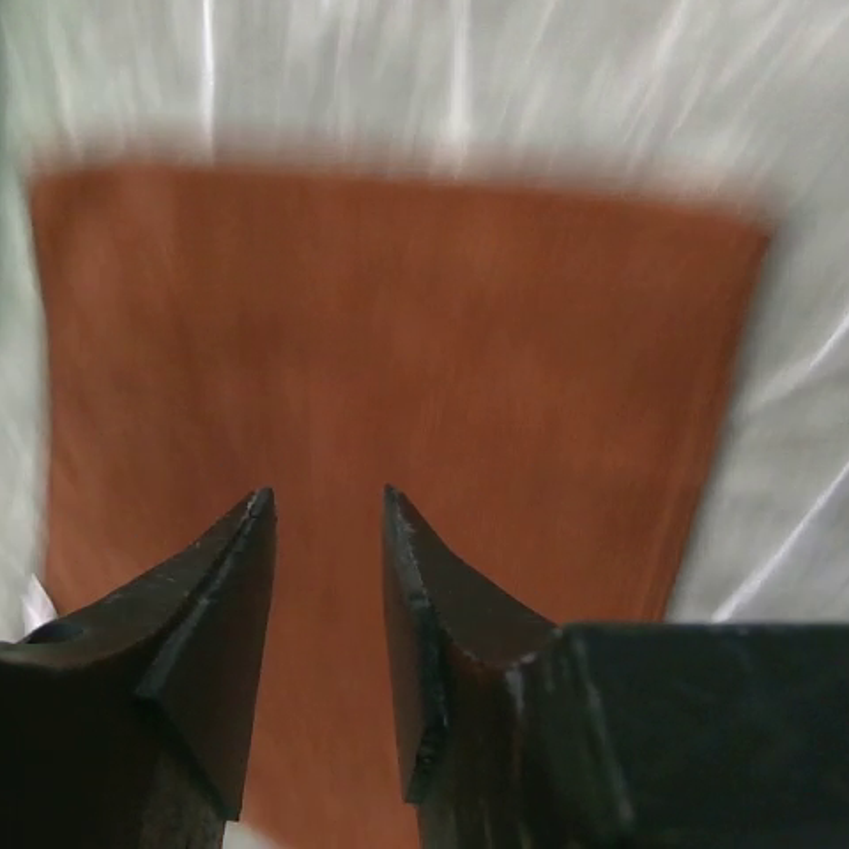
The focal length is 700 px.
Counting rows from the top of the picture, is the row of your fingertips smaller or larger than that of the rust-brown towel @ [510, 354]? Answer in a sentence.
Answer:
The row number is larger for the fingertips.
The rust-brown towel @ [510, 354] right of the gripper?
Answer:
yes
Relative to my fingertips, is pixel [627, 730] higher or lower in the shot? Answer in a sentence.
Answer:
Pixel [627, 730] is lower in the shot.
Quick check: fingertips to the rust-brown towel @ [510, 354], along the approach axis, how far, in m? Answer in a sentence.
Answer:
The forward distance from the fingertips along the gripper's pointing direction to the rust-brown towel @ [510, 354] is 0.081 m.
